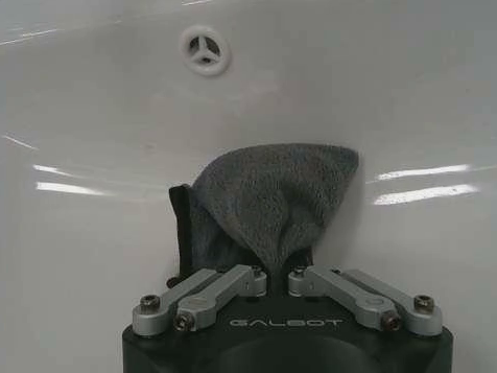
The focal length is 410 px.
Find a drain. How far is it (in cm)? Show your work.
Position in the image: (205, 49)
Opposite edges: (205, 26), (205, 75)
Size in the image = 75 - 26 = 49 px
Actual size: about 2.6 cm
Depth = focal length * actual size / size in the image = 410 * 2.6 / 49 = 21.8 cm
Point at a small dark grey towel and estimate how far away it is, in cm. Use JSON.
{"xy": [262, 203], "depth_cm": 17.3}
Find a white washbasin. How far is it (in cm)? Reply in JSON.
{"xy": [418, 43], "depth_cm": 18.5}
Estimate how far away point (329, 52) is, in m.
0.199
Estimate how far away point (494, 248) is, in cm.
19.5
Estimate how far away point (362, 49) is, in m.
0.194
